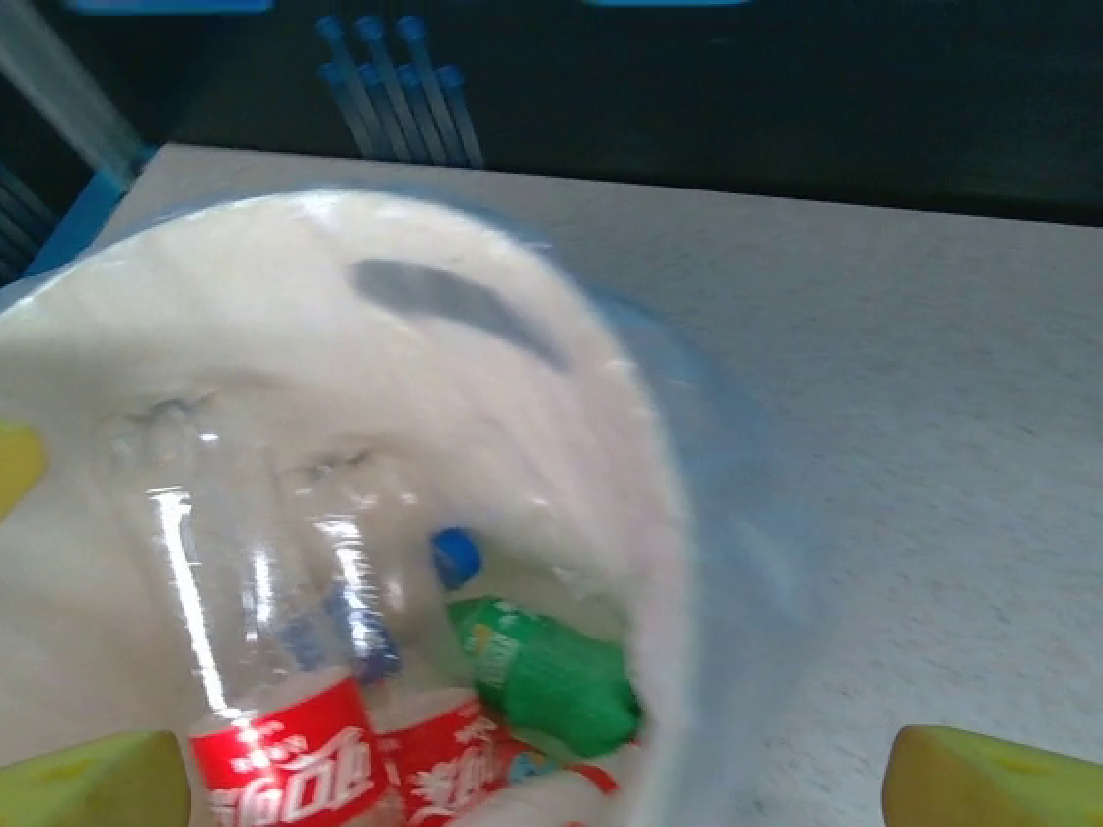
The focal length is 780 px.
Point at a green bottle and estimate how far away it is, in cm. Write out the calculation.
Position in the image: (549, 681)
Endpoints: (519, 730), (561, 624)
Size in pixels = √((561 - 519)² + (730 - 624)²) = 114 px
True size ≈ 5.9 cm
Depth = focal length · true size / size in pixels = 780 · 5.9 / 114 = 40.4 cm
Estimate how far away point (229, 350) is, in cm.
28.5
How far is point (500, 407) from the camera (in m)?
0.30
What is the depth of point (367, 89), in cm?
62.9
